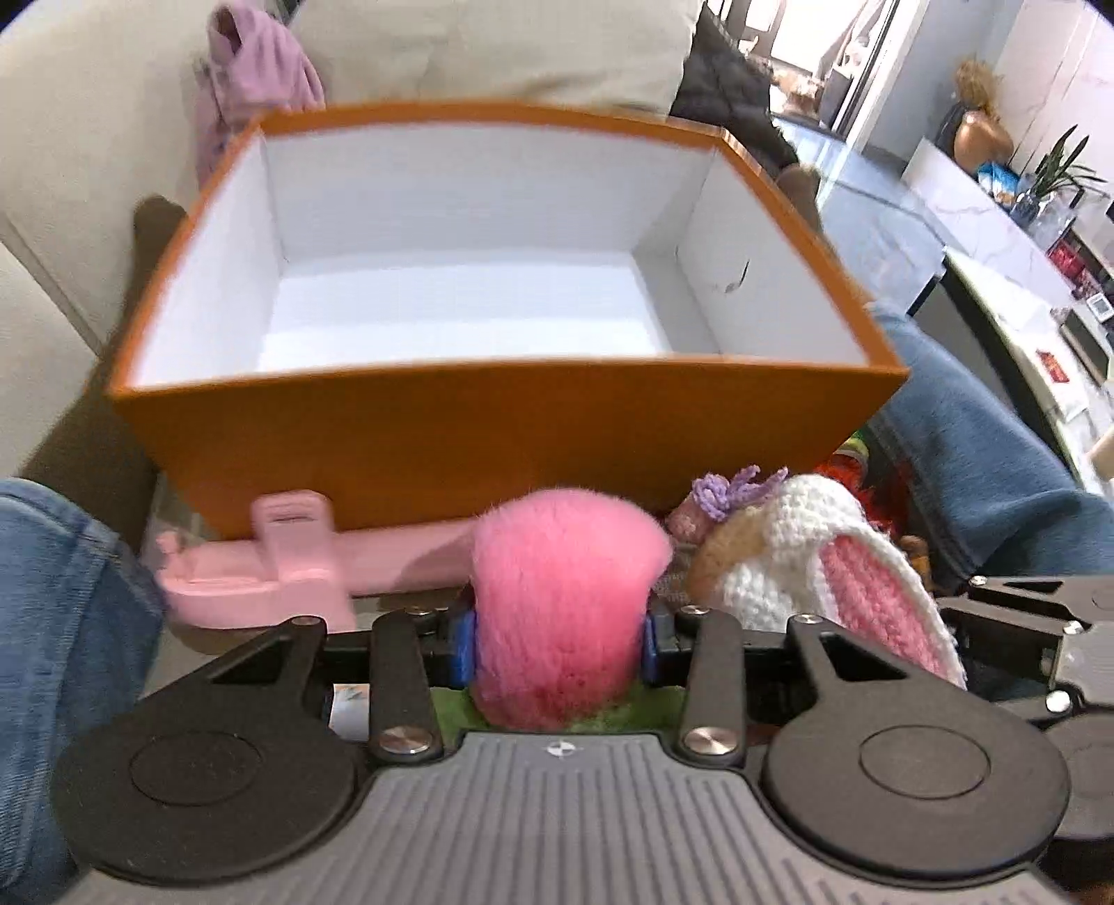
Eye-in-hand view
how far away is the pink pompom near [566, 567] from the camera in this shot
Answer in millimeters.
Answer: Estimated at 119 mm.
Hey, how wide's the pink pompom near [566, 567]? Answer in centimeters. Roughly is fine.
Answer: Probably around 4 cm.
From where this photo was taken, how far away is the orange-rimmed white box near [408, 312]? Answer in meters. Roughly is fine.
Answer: That's 0.30 m.
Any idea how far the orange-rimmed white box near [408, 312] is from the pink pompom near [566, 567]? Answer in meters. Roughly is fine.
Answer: The distance is about 0.23 m.
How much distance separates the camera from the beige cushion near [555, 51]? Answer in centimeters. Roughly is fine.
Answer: 37 cm.
